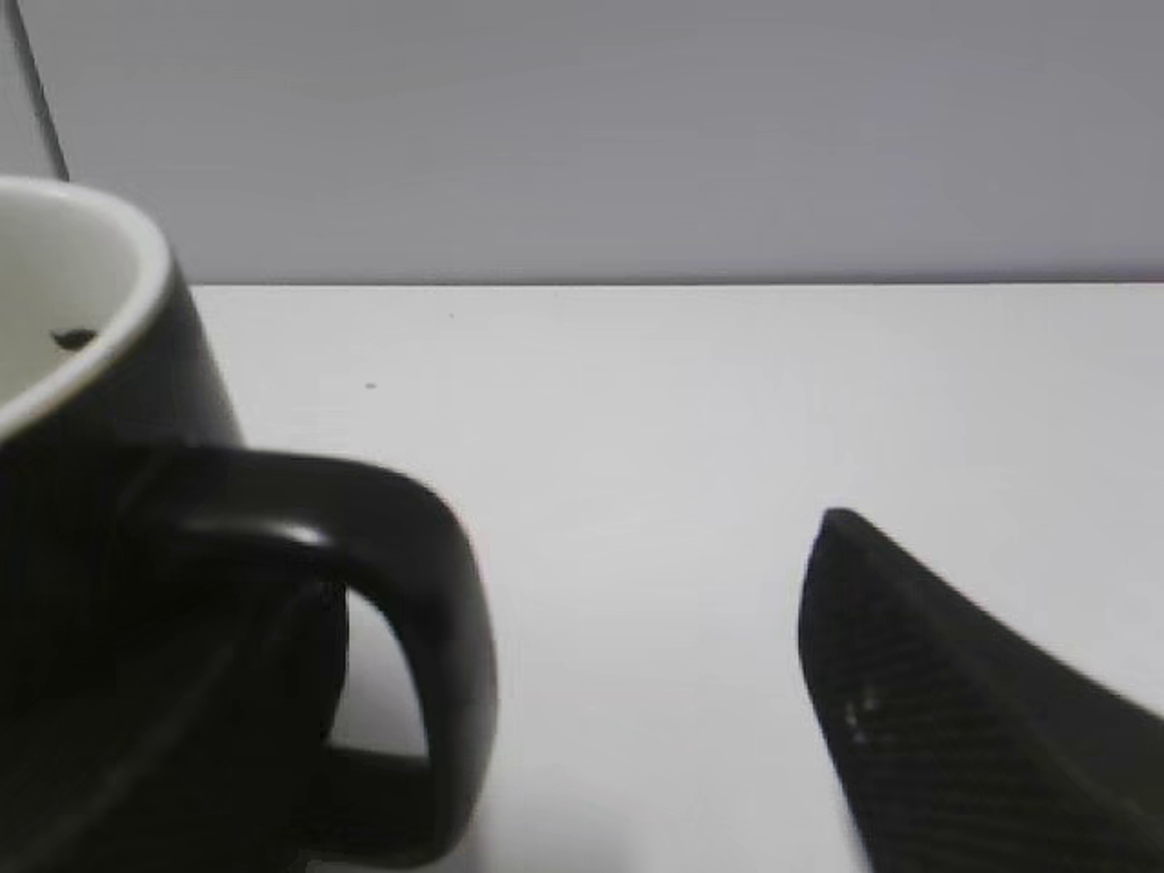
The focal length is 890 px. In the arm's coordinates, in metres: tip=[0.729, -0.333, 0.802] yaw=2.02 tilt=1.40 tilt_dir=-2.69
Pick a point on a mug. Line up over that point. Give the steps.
Mug: pixel (110, 544)
Spot straight below the gripper: (582, 743)
Gap right in the picture: about -0.040 m
Gap up in the picture: about -0.026 m (as if seen from straight overhead; perspective puts the point's pixel above the landing spot)
Picture right, in the arm's axes = (cos(yaw), sin(yaw)) = (cos(2.02), sin(2.02)) = (-0.434, 0.901)
Picture up, in the arm's axes = (-sin(yaw), cos(yaw)) = (-0.901, -0.434)
Move = gap right * picture right + gap up * picture up = -0.040 * (-0.434, 0.901) + (-0.026) * (-0.901, -0.434) = (0.041, -0.025) m
Goal = tip + move = (0.729, -0.333) + (0.041, -0.025) = (0.770, -0.358) m
Distance to move = sqrt(0.041^2 + (-0.025)^2) = 0.048 m
Already lined up (within 0.02 m)? 0.048 >= 0.02, so no
